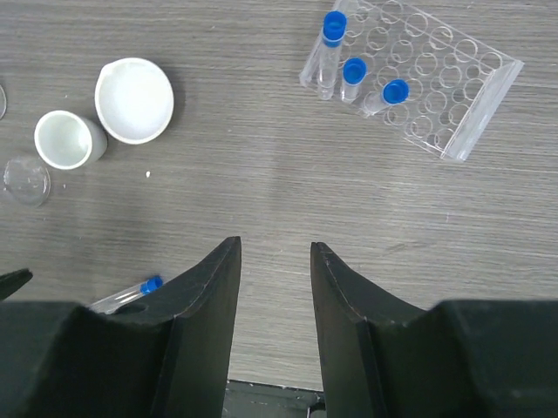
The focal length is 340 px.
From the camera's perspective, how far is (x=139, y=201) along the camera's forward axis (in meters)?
0.302

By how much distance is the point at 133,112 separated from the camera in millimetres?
277

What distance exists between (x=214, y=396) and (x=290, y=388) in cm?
25.8

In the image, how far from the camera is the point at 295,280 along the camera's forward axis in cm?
30.2

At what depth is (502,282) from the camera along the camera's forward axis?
11.29 inches

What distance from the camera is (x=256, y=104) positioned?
279 millimetres

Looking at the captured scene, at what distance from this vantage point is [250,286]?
307 millimetres

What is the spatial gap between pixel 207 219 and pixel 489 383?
11.10 inches

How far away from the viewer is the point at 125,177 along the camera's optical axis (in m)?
0.299

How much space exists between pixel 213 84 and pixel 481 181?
9.13 inches

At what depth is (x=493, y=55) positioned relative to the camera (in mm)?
256

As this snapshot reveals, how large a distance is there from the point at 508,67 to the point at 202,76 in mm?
238

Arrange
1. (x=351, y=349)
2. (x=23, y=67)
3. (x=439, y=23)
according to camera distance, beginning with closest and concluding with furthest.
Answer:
(x=351, y=349) → (x=439, y=23) → (x=23, y=67)

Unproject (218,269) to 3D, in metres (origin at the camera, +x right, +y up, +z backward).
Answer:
(-0.019, -0.019, -0.105)

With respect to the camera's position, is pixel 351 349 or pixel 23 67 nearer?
pixel 351 349

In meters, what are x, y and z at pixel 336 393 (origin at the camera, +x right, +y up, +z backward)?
(0.014, -0.045, -0.082)

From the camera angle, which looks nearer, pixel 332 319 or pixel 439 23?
pixel 332 319

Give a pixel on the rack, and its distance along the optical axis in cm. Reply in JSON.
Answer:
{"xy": [436, 87], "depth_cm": 26.3}
